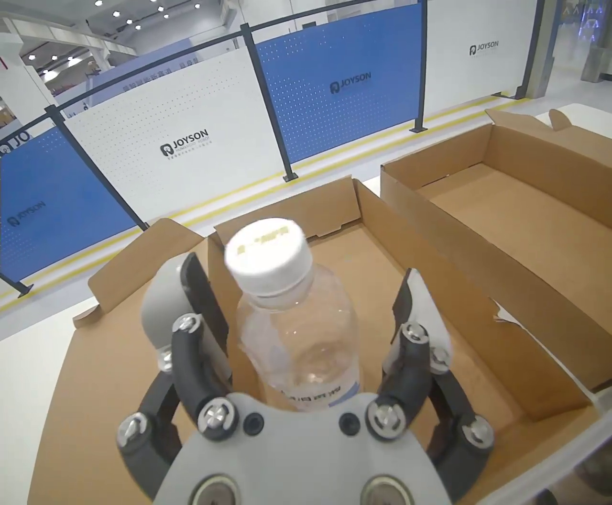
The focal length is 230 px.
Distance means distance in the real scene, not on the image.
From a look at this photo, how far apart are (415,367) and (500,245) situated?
0.942 feet

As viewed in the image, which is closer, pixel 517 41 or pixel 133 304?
pixel 133 304

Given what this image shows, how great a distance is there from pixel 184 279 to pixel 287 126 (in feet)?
7.477

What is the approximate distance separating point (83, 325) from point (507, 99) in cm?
390.0

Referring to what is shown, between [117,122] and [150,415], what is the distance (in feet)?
7.566

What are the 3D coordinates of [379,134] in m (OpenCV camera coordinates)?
(0.821, -1.322, 2.335)

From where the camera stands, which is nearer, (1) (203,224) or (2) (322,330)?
(2) (322,330)

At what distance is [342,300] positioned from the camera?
0.346 ft

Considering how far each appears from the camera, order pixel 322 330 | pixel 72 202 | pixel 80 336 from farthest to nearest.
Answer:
pixel 72 202, pixel 80 336, pixel 322 330

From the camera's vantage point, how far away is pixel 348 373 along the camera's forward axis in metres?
0.121

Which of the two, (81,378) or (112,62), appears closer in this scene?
(81,378)

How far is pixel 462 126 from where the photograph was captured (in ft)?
7.093

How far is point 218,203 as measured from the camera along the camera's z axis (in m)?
2.193

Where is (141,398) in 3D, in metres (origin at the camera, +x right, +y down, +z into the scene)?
(-0.145, 0.124, 0.200)

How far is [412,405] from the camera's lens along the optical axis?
6.6cm

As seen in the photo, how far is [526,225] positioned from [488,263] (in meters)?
0.138

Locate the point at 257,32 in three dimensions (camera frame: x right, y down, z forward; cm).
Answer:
(-32.0, -171.0, 161.4)

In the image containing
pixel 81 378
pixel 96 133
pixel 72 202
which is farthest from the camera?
pixel 72 202

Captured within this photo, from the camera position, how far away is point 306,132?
2.110 m

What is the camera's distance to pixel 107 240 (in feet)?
7.078

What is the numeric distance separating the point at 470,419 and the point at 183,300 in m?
0.114

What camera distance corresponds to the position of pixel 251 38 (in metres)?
1.570

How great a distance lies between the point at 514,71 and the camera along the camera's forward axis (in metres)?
2.220
